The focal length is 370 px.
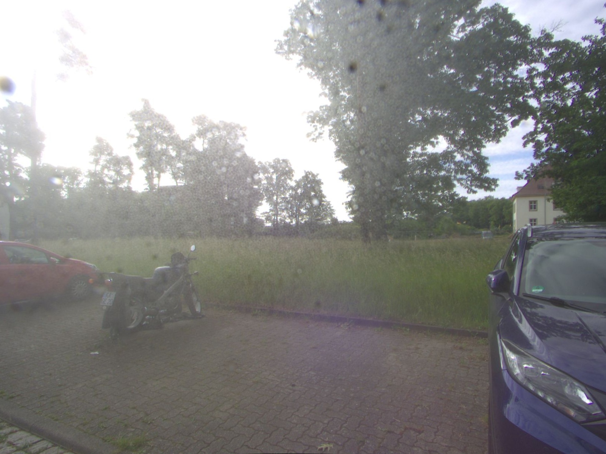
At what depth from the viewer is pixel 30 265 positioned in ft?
25.1

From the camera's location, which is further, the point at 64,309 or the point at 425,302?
the point at 64,309

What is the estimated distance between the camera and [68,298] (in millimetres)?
8398

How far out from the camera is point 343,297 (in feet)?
22.9

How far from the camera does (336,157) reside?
29.3 meters

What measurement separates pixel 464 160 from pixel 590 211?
2220cm

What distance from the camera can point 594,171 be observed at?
56.7 ft

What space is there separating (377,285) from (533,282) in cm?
432

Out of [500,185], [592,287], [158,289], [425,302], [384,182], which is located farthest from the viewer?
[500,185]

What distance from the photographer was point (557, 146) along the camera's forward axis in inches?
1762

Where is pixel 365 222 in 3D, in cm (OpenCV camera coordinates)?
(364, -25, 2192)

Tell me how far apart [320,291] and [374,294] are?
1056 mm

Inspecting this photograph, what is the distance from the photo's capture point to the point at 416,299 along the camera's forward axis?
652cm

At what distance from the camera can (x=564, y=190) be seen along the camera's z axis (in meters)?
39.2

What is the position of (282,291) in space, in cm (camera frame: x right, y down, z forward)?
(-43, 126, 758)

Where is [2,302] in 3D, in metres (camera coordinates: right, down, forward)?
(-6.11, 1.48, 7.28)

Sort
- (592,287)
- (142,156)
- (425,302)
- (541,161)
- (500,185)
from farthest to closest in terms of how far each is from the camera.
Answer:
1. (142,156)
2. (541,161)
3. (500,185)
4. (425,302)
5. (592,287)

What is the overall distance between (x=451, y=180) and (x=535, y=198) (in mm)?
65365

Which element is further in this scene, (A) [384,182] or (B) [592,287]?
(A) [384,182]

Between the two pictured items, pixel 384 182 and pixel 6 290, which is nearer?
pixel 6 290

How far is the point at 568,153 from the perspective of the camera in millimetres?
41238

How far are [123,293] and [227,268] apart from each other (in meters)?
3.31

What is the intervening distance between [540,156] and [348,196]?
28722mm
